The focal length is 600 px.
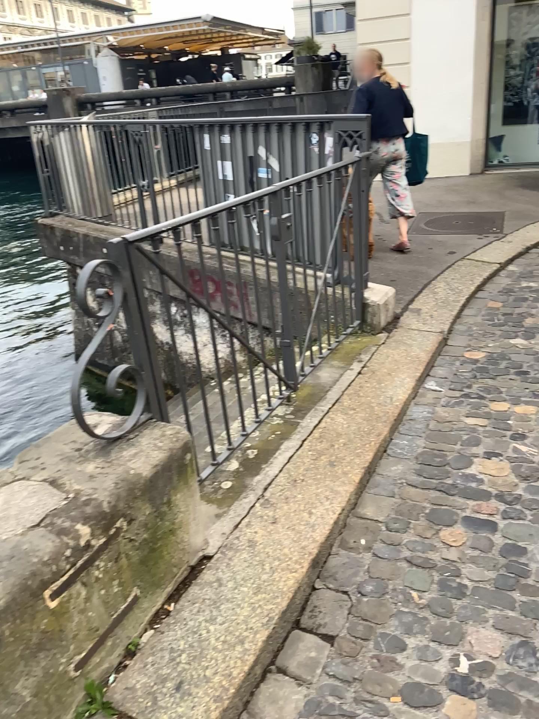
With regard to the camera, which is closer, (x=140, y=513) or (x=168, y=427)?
(x=140, y=513)

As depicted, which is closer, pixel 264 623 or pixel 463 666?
pixel 463 666

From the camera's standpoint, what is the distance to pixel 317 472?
2.38m

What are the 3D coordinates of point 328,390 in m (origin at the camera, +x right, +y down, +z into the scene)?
(0.30, 0.19, 2.94)

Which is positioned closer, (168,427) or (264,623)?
(264,623)

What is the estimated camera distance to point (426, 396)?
2.96 m

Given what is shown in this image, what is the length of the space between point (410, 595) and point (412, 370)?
58.1 inches

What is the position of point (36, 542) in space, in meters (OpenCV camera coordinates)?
(-0.56, 0.46, 1.43)

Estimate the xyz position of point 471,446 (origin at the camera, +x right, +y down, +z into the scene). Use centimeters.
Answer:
(86, 40, 254)

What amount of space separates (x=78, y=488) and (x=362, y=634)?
36.1 inches

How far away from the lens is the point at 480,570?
191cm

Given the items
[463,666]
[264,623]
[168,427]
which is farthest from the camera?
[168,427]

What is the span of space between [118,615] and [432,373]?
207cm

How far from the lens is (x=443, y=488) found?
2.30 m

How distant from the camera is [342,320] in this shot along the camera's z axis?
3.83 metres

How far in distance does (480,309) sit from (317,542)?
8.08ft

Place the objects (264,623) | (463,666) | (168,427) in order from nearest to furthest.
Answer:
(463,666) → (264,623) → (168,427)

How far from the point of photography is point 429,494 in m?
2.28

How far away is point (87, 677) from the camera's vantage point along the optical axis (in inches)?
58.8

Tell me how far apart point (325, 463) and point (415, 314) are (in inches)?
68.2

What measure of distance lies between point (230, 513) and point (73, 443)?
648 mm

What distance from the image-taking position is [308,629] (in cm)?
177

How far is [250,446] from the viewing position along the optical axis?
2.59 meters
